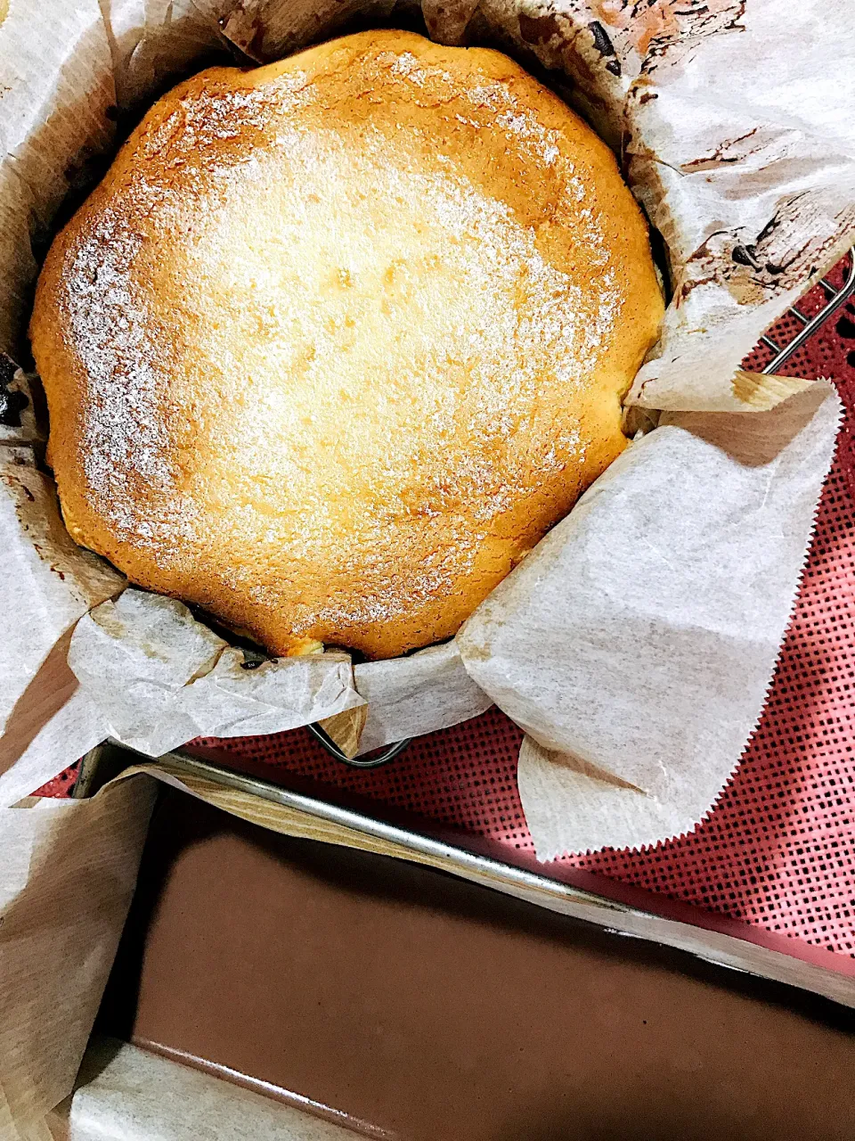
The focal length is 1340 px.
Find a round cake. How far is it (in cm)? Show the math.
Location: (341, 341)
Opposite edges: (113, 561), (574, 118)
Span in the image = sqrt((574 - 113)^2 + (561 - 118)^2) = 639 px
Real span: about 18.0 cm
Depth = focal length * real span / span in the image = 1340 * 18.0 / 639 = 37.7 cm
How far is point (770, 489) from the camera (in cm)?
34.7
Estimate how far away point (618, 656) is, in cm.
34.6
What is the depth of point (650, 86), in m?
0.37
